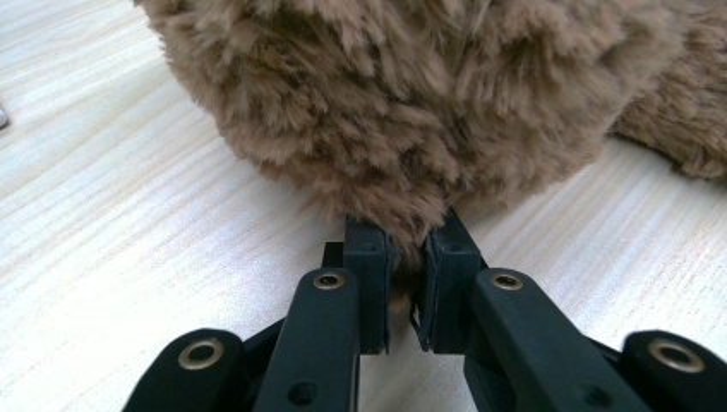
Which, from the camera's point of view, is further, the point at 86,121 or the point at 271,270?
the point at 86,121

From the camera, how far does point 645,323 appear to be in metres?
0.104

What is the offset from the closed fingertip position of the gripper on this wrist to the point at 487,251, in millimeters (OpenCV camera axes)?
(29, 6, 2)

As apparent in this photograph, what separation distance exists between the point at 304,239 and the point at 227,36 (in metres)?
0.068

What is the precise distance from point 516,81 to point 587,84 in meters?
0.013

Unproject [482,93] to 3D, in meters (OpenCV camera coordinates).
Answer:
(0.022, -0.021, 0.068)

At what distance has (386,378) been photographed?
0.097m

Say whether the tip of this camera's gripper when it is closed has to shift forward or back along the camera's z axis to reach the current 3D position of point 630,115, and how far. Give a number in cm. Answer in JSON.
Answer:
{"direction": "forward", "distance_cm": 2.0}

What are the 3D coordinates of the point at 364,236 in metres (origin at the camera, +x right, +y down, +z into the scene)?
(0.000, 0.006, 0.080)

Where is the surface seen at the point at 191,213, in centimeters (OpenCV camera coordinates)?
(-5.7, 0.2, 12.3)

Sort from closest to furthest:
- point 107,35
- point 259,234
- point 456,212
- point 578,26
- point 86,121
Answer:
point 578,26 < point 456,212 < point 259,234 < point 86,121 < point 107,35

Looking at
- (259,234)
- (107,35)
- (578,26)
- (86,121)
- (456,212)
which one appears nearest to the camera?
(578,26)

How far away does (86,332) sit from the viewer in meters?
0.103

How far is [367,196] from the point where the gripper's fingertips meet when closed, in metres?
0.036

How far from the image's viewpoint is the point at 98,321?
0.343ft

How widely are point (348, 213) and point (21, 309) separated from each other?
10.2cm

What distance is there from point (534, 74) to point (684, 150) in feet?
0.338

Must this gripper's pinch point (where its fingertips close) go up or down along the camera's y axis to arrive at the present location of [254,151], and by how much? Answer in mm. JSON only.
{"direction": "up", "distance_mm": 19}

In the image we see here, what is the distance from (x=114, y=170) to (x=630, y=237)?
0.176m

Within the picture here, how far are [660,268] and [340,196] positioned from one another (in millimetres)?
102

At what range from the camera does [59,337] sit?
102 millimetres

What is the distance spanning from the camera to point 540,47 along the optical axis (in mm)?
63

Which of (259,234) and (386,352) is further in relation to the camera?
(259,234)

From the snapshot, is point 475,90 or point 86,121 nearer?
point 475,90

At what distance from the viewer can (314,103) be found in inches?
2.72

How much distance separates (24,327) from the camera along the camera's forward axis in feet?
0.341

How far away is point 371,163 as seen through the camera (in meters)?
0.075
